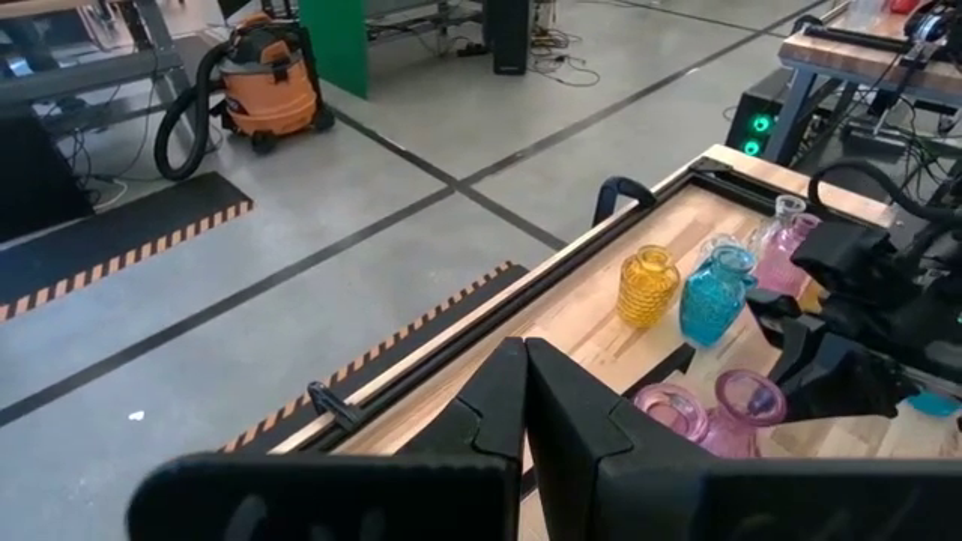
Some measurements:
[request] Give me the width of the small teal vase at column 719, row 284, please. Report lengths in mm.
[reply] 66 millimetres
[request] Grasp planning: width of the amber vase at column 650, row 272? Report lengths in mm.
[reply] 65 millimetres
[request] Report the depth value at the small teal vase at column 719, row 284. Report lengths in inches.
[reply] 22.0 inches
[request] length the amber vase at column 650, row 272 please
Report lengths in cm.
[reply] 10.7 centimetres
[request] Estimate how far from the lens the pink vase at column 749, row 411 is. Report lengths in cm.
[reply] 31.9 centimetres
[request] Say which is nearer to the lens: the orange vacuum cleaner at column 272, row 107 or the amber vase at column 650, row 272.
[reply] the amber vase
